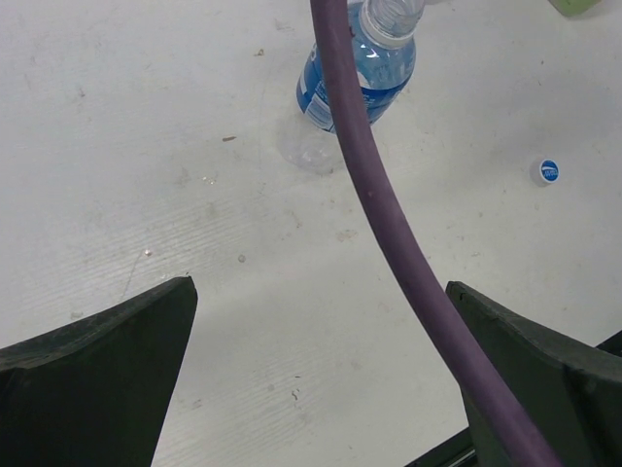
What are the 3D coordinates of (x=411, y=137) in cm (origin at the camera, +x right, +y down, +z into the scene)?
(10.6, -10.0, 43.8)

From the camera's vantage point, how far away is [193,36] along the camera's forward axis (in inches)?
15.44

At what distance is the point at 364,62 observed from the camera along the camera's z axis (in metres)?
0.236

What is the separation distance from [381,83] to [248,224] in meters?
0.186

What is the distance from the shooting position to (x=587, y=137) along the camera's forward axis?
19.82 inches

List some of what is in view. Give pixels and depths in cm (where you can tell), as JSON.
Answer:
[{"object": "worktop", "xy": [69, 146], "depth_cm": 35.3}, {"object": "purple cable", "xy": [372, 199]}]

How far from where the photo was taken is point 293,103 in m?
0.408

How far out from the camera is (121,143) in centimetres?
36.4

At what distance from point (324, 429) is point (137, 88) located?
34.3 centimetres

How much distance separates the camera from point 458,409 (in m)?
0.411

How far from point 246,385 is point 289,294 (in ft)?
0.283

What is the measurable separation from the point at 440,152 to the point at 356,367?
9.42 inches

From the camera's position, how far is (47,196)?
34.3cm

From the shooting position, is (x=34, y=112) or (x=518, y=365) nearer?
(x=518, y=365)

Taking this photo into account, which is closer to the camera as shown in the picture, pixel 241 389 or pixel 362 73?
pixel 362 73

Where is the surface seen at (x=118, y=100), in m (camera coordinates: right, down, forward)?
(-0.164, -0.113, 0.367)

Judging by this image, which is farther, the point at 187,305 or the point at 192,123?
the point at 192,123

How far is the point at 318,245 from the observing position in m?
0.396
